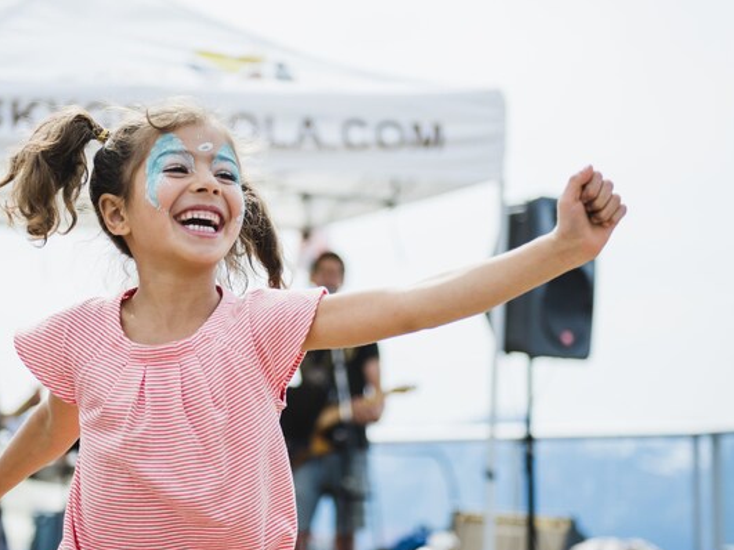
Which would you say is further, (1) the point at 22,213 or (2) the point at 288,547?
(1) the point at 22,213

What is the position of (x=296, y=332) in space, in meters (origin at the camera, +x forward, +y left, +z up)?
(1.98, 0.11, -0.09)

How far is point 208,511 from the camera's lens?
189cm

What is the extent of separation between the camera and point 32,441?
2.25 meters

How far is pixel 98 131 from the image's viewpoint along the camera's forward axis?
238 cm

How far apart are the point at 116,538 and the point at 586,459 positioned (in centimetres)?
656

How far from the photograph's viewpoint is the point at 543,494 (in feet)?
27.1

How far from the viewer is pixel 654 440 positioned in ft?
26.1

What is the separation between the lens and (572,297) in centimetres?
592

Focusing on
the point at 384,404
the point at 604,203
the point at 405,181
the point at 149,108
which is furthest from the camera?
the point at 405,181

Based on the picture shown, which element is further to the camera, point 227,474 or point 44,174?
point 44,174

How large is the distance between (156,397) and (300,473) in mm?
4404

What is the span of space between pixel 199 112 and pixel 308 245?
18.0ft

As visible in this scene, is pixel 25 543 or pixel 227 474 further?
pixel 25 543

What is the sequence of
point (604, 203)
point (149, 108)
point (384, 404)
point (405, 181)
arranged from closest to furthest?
point (604, 203) → point (149, 108) → point (384, 404) → point (405, 181)

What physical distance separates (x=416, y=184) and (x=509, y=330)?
6.27ft

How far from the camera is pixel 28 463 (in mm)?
2251

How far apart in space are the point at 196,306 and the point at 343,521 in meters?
4.46

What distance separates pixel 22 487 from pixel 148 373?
5.77 meters

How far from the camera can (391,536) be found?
838 centimetres

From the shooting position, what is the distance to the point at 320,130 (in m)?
5.67

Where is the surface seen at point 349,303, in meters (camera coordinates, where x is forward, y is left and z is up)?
(1.97, 0.03, -0.05)

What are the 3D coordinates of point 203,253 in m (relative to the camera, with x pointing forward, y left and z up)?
(2.03, 0.27, 0.04)
